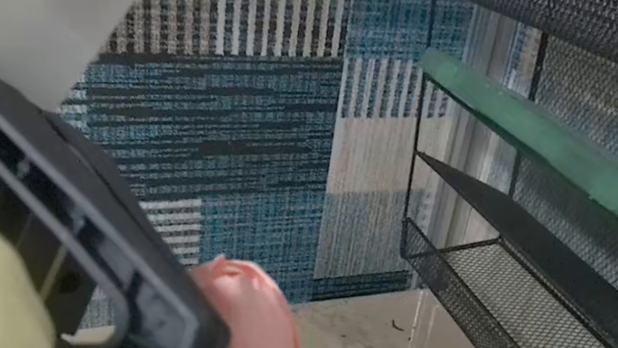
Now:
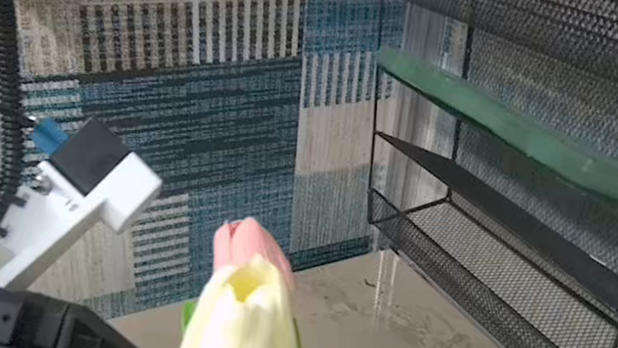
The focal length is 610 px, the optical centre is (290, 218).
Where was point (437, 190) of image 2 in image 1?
[487, 228]
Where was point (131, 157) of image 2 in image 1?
moved
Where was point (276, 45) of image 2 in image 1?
[313, 42]
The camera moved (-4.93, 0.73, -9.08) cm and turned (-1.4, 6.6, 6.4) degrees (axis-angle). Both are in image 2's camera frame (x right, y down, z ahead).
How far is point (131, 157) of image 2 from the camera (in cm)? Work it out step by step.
Same point in image 1: it moved, so can't triangulate
Estimated depth ≈ 29.9 cm
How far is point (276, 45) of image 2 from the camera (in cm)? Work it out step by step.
Same point in image 1: (313, 42)
Lens distortion: small, but non-square pixels can throw off triangulation
Estimated depth ≈ 69.4 cm
